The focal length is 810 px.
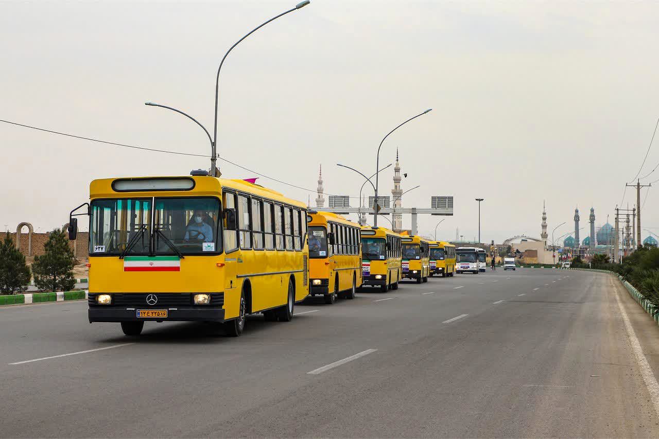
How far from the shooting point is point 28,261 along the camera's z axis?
56.5 m

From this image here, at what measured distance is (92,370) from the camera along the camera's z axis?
33.4 feet

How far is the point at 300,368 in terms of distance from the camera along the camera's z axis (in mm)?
10664

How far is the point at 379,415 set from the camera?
7.55m

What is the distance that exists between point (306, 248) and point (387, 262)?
1636 centimetres

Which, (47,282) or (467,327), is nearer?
(467,327)

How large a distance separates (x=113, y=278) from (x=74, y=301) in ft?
50.1

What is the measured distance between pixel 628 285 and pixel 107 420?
3813 centimetres

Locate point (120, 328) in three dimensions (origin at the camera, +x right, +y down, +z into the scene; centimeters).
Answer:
(-420, 220, 1638)

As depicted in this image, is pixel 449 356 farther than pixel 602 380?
Yes

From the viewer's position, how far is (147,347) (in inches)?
515

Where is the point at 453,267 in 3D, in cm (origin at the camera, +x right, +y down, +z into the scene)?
(1079, 415, 7056)

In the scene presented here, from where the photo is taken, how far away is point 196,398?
27.2ft

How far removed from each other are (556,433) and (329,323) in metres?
11.7

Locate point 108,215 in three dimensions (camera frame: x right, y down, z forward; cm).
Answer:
(-370, -6, 1364)

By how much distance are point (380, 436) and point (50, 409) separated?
315 centimetres

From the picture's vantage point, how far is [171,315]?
43.5 ft

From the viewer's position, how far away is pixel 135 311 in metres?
13.3

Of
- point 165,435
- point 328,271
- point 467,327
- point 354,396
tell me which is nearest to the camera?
point 165,435

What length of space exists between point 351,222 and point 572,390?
2189 cm

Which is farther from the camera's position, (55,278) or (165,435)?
(55,278)

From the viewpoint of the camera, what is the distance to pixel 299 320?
62.9 feet

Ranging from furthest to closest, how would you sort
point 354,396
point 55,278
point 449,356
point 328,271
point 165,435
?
1. point 55,278
2. point 328,271
3. point 449,356
4. point 354,396
5. point 165,435
